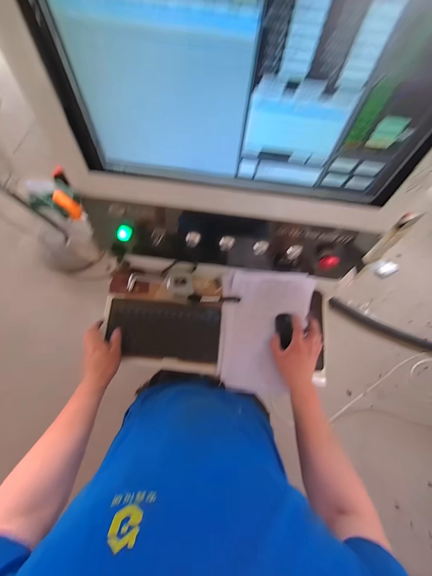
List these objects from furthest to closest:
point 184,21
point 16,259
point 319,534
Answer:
point 16,259 → point 319,534 → point 184,21

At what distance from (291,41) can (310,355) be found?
51.9 centimetres

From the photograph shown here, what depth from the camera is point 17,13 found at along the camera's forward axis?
0.240 metres

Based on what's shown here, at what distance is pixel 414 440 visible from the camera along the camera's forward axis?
1.543 meters

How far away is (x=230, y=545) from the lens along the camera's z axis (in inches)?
12.86

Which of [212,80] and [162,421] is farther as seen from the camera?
[162,421]

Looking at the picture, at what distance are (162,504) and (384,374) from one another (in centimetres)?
155.4

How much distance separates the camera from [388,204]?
0.375 m

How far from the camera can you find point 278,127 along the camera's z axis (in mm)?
319

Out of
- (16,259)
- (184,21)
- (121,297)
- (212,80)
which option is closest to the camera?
(184,21)

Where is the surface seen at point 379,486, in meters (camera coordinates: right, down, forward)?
(1.043, 1.271, 1.451)

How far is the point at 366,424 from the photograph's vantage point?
1.554m

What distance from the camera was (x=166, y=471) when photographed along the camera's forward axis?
0.367m

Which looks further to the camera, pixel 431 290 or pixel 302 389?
pixel 431 290

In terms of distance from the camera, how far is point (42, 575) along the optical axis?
232 mm

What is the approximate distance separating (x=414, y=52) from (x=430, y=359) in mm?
1944

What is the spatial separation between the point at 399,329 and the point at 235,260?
163.4cm

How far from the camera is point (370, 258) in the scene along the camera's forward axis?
20.88 inches

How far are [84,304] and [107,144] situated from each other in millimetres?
1594

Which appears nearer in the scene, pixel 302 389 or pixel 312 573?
pixel 312 573

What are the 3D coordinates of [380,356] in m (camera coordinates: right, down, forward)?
(1.053, 0.436, 1.452)

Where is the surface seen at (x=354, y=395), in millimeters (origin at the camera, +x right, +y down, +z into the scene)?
(878, 680, 1442)

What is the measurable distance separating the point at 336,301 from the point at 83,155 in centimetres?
157.6
